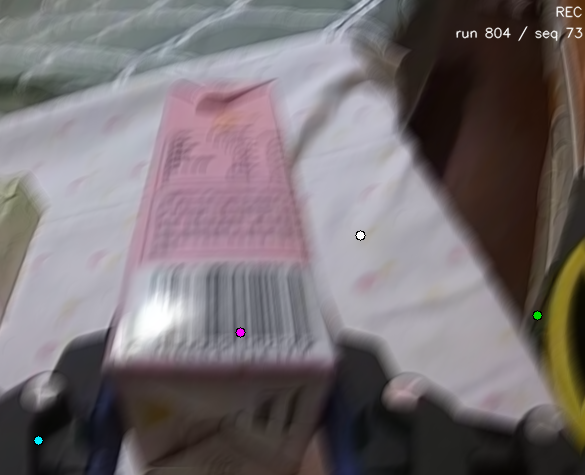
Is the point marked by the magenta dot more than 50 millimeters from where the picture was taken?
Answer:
Yes.
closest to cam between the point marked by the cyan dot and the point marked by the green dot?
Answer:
The point marked by the cyan dot.
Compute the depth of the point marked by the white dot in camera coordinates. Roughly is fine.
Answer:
262 millimeters.
